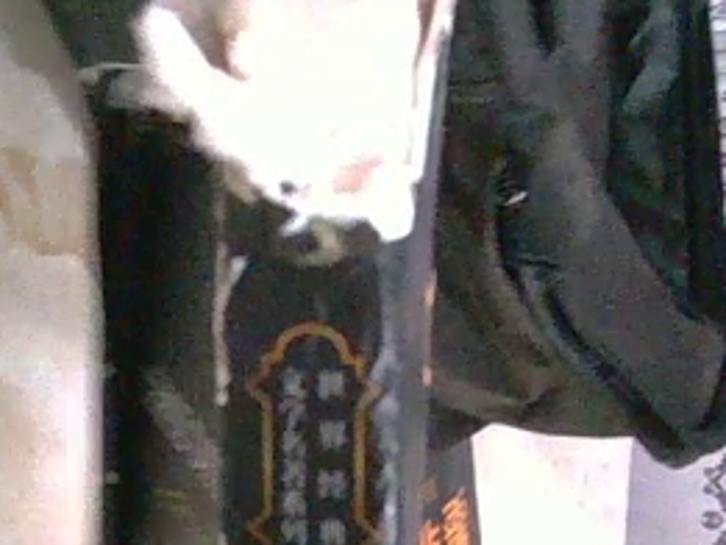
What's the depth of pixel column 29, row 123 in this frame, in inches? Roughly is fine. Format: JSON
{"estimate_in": 9}
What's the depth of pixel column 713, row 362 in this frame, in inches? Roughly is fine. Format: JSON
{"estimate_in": 13}
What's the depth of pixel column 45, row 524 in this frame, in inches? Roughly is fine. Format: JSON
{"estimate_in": 9}
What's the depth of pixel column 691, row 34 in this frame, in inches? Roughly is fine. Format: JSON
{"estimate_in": 19}
